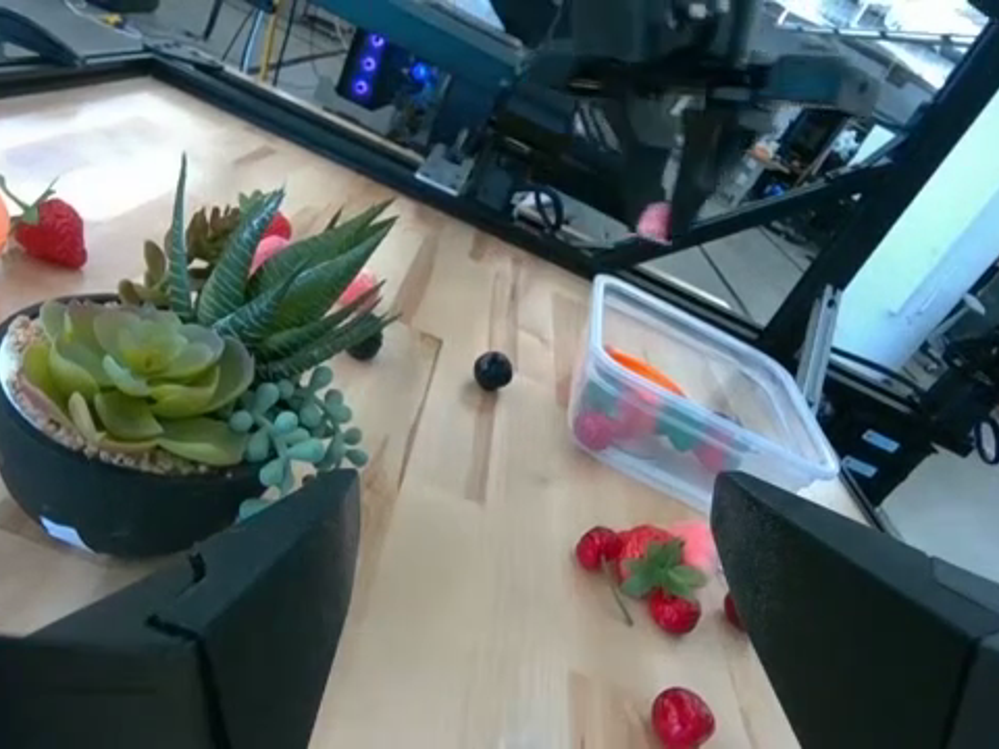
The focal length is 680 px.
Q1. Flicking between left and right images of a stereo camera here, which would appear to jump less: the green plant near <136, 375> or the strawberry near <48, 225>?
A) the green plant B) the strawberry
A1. B

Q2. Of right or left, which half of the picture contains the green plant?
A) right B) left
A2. B

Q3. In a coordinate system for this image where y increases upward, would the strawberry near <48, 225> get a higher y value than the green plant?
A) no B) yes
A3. B

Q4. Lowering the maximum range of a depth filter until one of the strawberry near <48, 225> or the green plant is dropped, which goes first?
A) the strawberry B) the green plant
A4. A

